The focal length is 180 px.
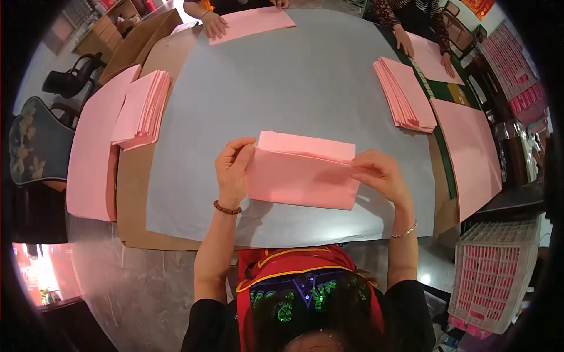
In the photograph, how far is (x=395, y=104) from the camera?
449mm

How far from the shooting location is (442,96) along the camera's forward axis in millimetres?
520

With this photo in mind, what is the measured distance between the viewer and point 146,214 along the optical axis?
433 millimetres

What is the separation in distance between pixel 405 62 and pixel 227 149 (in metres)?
0.87

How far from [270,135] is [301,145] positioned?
0.308ft

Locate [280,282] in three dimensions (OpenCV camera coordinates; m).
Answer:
(-0.003, 0.157, 0.241)

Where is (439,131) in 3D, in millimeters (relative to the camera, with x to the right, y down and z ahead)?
(639, -193, 505)

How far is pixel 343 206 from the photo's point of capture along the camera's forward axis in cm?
41.8

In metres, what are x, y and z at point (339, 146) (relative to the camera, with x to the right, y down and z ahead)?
(0.142, -0.079, 0.426)

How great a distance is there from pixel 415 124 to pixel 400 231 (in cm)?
34.9

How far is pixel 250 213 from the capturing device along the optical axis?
0.43m

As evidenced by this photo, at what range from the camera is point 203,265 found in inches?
11.42

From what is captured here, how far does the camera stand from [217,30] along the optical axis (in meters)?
0.52

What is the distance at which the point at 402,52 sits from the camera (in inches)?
21.07

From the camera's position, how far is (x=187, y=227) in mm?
433

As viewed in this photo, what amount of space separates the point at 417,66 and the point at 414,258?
813 millimetres

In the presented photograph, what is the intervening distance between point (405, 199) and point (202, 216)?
475 mm

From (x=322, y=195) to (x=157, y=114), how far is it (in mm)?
569
